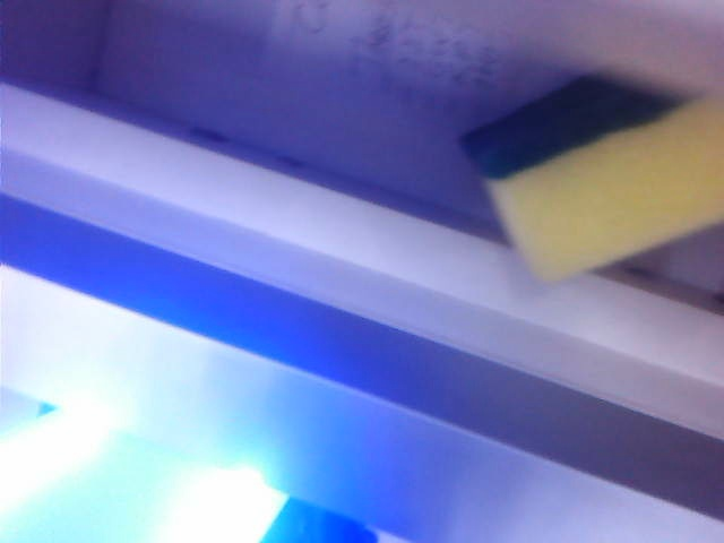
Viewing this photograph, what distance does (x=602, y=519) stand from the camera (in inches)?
2.82

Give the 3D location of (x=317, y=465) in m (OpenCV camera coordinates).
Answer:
(-0.008, 0.031, 0.081)

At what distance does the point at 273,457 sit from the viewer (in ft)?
0.270

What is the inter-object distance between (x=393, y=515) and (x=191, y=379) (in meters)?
0.037

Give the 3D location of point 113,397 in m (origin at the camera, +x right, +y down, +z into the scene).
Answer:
(-0.041, 0.021, 0.084)

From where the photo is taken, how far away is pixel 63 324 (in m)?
0.082

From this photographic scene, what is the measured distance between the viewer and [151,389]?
8.2 cm

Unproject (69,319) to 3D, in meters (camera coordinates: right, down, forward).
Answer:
(-0.047, 0.008, 0.081)

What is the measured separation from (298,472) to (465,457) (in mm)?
27

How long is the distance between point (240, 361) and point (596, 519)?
0.056m

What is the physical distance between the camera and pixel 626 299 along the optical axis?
0.353 feet

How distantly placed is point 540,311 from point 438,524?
0.160 ft

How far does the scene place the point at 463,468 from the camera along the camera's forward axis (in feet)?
0.247

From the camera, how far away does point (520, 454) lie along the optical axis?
73 mm

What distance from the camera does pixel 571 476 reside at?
72 mm

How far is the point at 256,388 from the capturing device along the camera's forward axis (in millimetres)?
79
